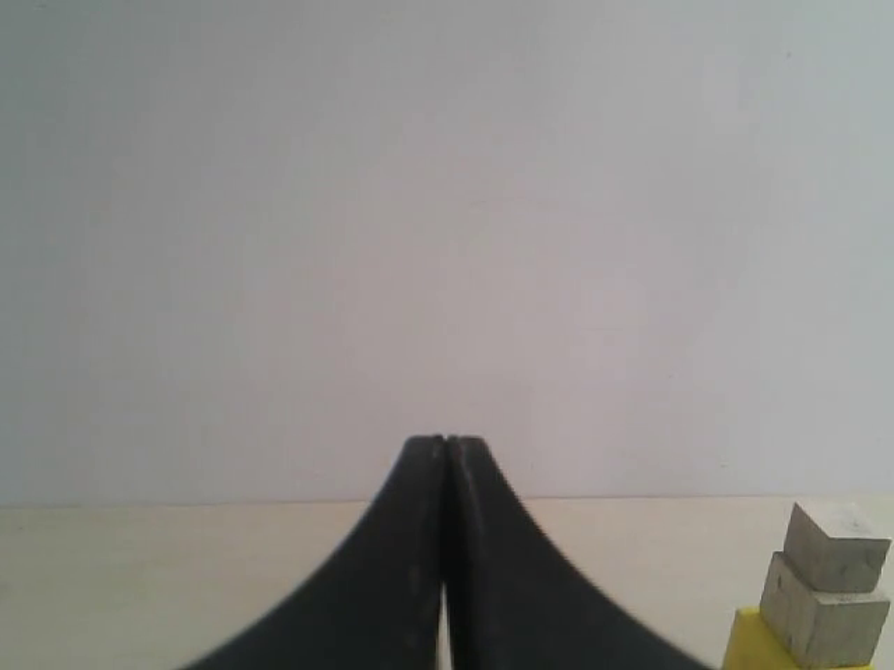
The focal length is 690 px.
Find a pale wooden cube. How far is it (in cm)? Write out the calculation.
Position in the image: (836, 552)
Edge pixels: (826, 590), (846, 506)
Size in pixels = √((846 - 826)² + (590 - 506)²) = 86 px
Actual size ≈ 5.4 cm
Distance from the camera = focal length · actual size / size in pixels = 690 · 5.4 / 86 = 43.3 cm
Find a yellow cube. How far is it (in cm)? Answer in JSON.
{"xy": [752, 649], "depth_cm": 46.1}
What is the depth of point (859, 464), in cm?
89.7
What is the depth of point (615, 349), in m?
0.795
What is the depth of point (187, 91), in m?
0.657
